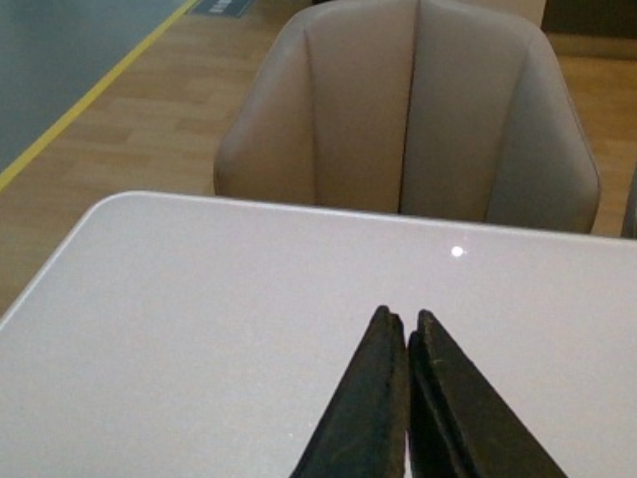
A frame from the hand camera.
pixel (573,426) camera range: 51.1cm
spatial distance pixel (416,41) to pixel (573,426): 49.4cm
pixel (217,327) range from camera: 61.1cm
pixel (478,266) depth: 69.2cm
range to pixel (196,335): 60.1cm
